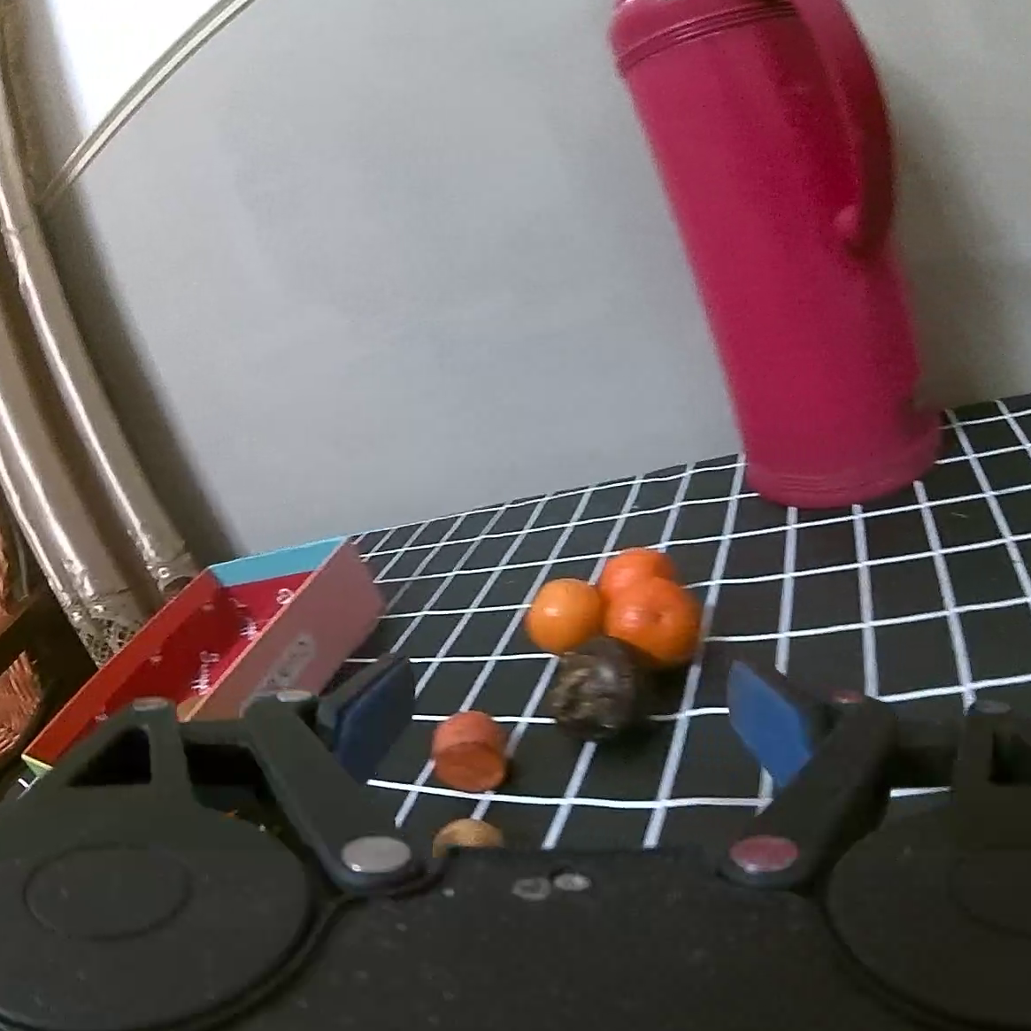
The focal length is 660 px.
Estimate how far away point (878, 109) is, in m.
0.230
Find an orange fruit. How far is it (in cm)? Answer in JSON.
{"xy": [654, 613], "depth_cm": 28.0}
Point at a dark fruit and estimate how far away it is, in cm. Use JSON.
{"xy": [599, 697], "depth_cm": 25.6}
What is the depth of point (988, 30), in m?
0.283
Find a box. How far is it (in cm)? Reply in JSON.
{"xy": [196, 661], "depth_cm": 45.5}
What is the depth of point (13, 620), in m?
0.637
